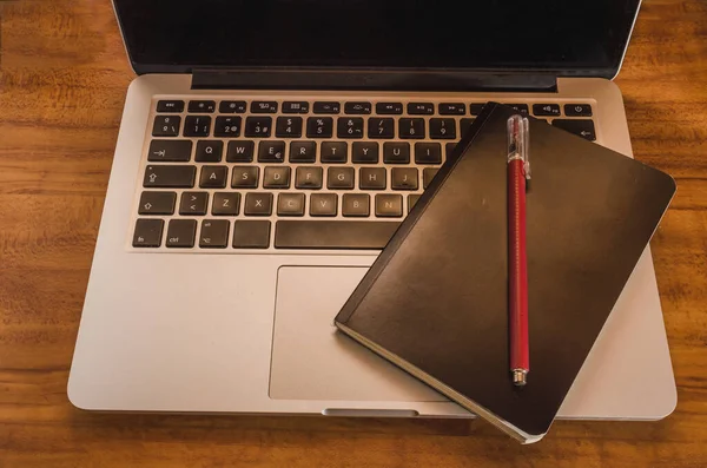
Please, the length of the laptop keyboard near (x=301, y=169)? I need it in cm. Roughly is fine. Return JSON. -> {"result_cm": 27}
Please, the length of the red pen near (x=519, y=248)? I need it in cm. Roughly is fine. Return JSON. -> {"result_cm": 14}
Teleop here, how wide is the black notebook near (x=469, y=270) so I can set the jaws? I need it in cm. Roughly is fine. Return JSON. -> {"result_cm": 12}
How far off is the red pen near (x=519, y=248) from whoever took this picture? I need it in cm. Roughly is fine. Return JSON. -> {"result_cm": 51}
